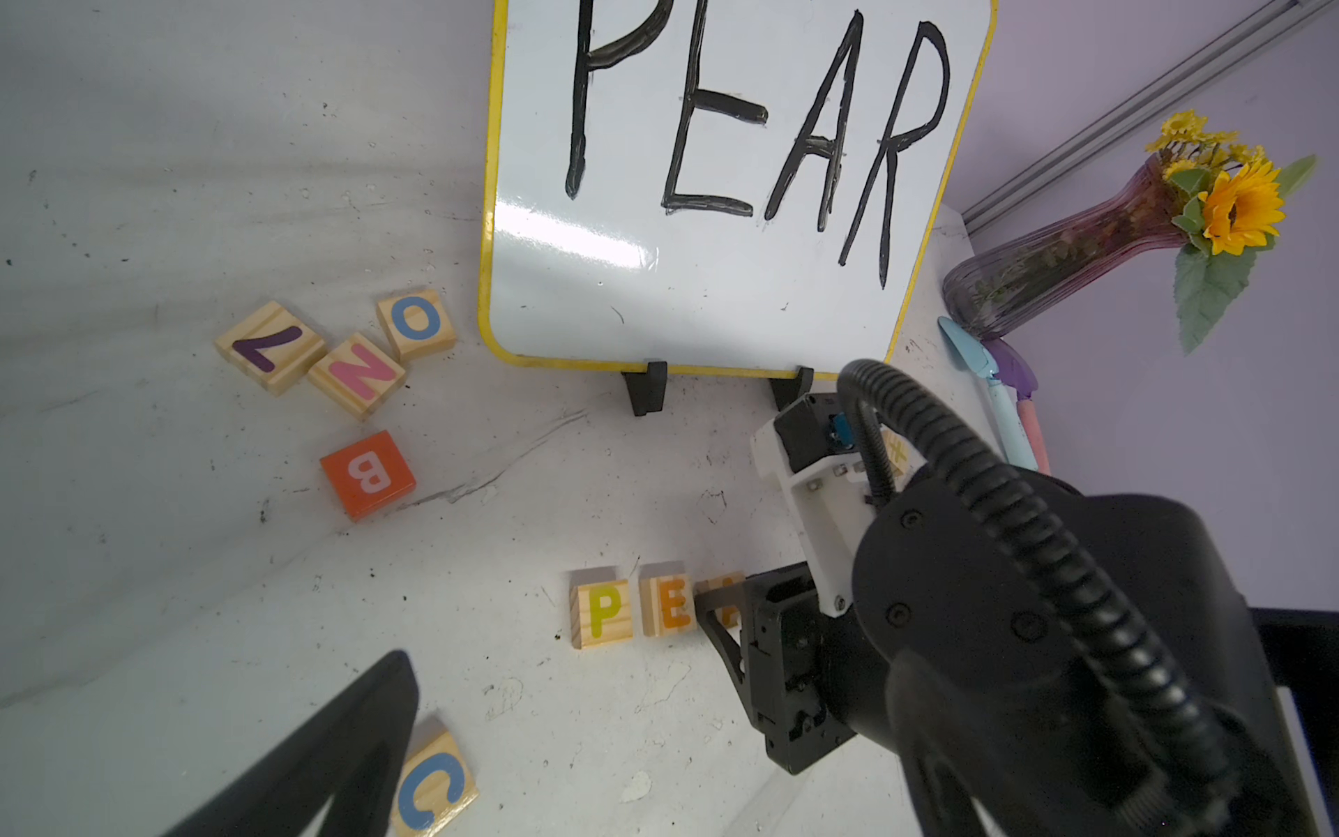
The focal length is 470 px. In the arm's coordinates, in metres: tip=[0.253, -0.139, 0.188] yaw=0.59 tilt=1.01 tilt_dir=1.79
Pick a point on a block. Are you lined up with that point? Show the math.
Block: pixel (272, 344)
Where the gripper would land if lowered vertically: (483, 664)
Offset right in the picture ≈ -0.116 m
Offset up in the picture ≈ 0.125 m
Picture right, in the arm's axes = (cos(yaw), sin(yaw)) = (cos(0.59), sin(0.59)) = (0.831, 0.556)
Picture up, in the arm's axes = (-sin(yaw), cos(yaw)) = (-0.556, 0.831)
Move = offset right * picture right + offset up * picture up = -0.116 * (0.831, 0.556) + 0.125 * (-0.556, 0.831) = (-0.166, 0.039) m
Goal = tip + move = (0.253, -0.139) + (-0.166, 0.039) = (0.087, -0.100) m
Distance to move = sqrt((-0.166)^2 + 0.039^2) = 0.171 m
Lined up (within 0.02 m)? 0.171 >= 0.02, so no
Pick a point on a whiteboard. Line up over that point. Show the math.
Whiteboard: pixel (634, 266)
Where the gripper would land if lowered vertically: (483, 664)
Offset right in the picture ≈ 0.044 m
Offset up in the picture ≈ 0.200 m
Picture right, in the arm's axes = (cos(yaw), sin(yaw)) = (cos(0.59), sin(0.59)) = (0.831, 0.556)
Picture up, in the arm's axes = (-sin(yaw), cos(yaw)) = (-0.556, 0.831)
Move = offset right * picture right + offset up * picture up = 0.044 * (0.831, 0.556) + 0.200 * (-0.556, 0.831) = (-0.075, 0.191) m
Goal = tip + move = (0.253, -0.139) + (-0.075, 0.191) = (0.178, 0.052) m
Distance to move = sqrt((-0.075)^2 + 0.191^2) = 0.205 m
Lined up already (within 0.02 m)? 0.205 >= 0.02, so no
